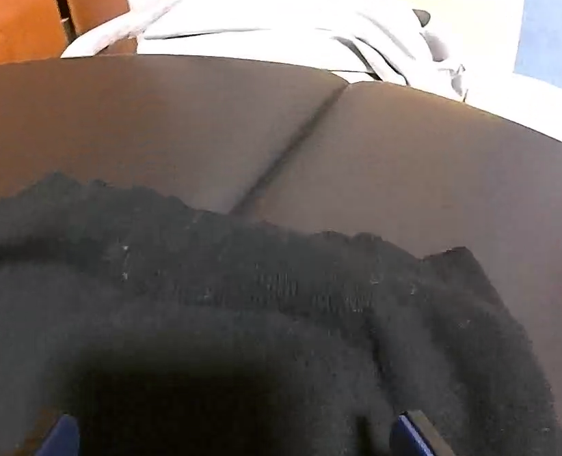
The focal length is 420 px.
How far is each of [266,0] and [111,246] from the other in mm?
754

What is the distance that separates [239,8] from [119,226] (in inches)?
28.12

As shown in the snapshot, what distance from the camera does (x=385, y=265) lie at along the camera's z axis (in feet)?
0.688

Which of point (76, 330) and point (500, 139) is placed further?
point (500, 139)

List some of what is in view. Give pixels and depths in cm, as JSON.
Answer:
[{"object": "dark grey table", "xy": [405, 143], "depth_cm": 35.1}, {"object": "light grey garment", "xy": [302, 20], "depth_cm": 72.3}, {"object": "black knit garment", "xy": [206, 307], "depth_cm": 19.8}]

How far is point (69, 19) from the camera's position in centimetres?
115.4

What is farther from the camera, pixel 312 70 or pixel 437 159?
pixel 312 70

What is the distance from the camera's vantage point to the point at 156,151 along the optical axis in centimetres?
34.8

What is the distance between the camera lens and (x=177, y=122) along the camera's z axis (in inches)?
15.13

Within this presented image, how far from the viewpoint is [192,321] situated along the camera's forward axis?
0.192m

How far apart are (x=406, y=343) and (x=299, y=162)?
0.610ft

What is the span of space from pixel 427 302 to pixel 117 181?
0.809 feet

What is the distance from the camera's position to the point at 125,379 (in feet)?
0.561

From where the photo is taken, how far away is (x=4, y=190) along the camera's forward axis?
32.7cm

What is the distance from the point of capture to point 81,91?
477 millimetres

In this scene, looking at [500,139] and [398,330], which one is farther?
[500,139]

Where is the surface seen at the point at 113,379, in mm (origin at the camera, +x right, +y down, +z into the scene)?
(-75, 68, 171)

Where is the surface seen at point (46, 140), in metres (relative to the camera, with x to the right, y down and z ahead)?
(-0.238, -0.099, 0.386)
